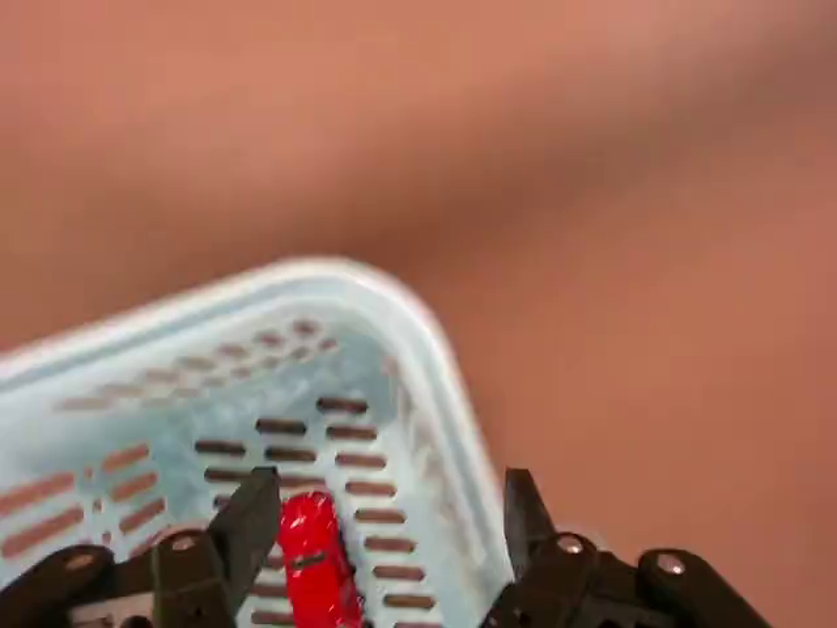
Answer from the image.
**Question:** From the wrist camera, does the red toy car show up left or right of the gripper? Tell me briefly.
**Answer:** Going by the photo, left.

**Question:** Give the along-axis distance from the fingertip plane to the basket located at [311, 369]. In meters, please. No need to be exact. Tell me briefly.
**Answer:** 0.22 m along the approach axis.

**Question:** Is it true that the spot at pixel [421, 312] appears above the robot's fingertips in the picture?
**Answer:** Yes.

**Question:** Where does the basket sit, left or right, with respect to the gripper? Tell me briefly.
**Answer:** Left!

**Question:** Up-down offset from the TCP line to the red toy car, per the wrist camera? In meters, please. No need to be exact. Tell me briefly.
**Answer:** 0.16 m down in the tool frame.

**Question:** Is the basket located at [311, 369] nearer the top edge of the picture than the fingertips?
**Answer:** Yes.

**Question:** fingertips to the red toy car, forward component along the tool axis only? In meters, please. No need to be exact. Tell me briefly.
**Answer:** Still 0.16 m.

